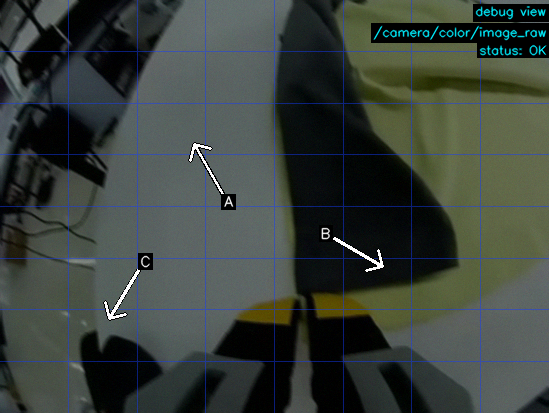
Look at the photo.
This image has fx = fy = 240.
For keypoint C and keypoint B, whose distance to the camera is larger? Keypoint C.
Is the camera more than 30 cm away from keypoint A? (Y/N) N.
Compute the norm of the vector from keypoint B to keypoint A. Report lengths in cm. ~16.9 cm.
